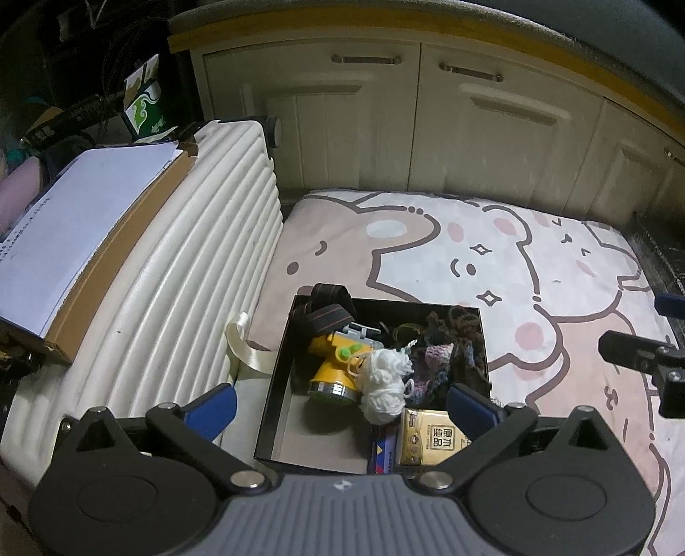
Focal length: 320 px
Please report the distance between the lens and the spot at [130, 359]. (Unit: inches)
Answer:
7.2 inches
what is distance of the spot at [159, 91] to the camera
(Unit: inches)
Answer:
16.2 inches
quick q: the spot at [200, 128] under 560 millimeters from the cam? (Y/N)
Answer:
Y
